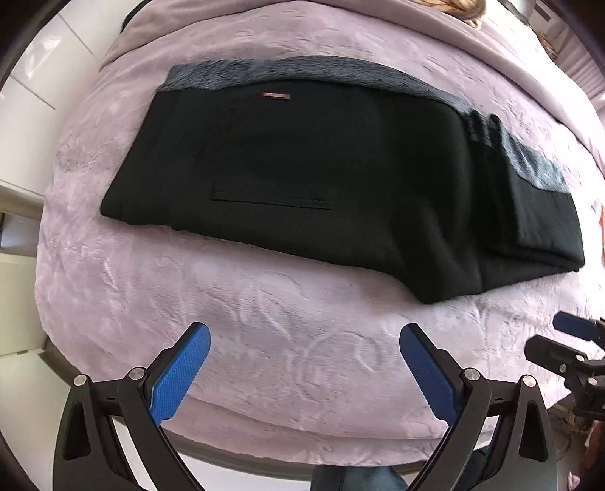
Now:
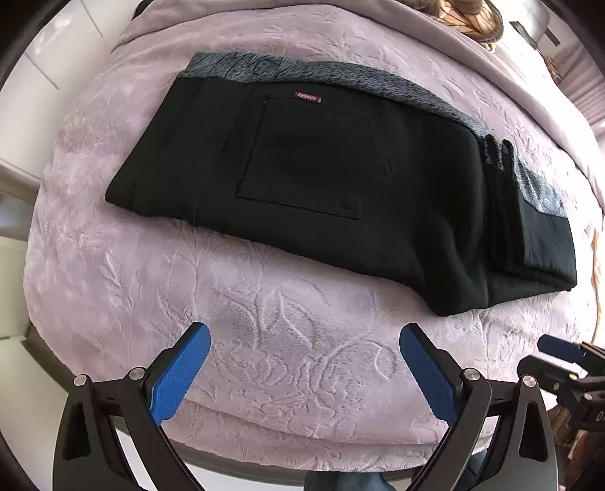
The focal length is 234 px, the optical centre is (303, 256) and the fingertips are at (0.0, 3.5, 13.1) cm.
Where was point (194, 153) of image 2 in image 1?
[173, 163]
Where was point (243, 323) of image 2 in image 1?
[225, 318]
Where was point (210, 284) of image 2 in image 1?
[195, 283]
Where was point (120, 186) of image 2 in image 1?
[112, 199]
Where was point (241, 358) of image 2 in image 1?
[226, 351]
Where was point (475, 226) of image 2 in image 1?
[461, 208]
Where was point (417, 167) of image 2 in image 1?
[392, 151]
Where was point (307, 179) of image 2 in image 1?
[277, 175]
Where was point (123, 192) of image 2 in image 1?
[114, 204]
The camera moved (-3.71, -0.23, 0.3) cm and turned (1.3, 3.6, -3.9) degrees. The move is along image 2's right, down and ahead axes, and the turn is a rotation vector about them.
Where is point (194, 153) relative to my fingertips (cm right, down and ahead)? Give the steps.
In image 1: (173, 163)
Lens distortion: too large to triangulate
Depth ≈ 20.4 cm
Right of the camera ≈ -11.2 cm
Down from the camera ≈ -10.6 cm
From the fingertips = (right, down, depth) − fingertips = (-11.2, -10.6, 20.4) − (0.0, 3.5, 13.1) = (-11.2, -14.1, 7.3) cm
Between the fingers? no
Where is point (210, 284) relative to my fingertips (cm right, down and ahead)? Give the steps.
In image 1: (195, 283)
Lens distortion: too large to triangulate
Depth ≈ 20.0 cm
Right of the camera ≈ -8.4 cm
Down from the camera ≈ 2.6 cm
From the fingertips = (right, down, depth) − fingertips = (-8.4, 2.6, 20.0) − (0.0, 3.5, 13.1) = (-8.4, -0.9, 6.9) cm
Between the fingers? no
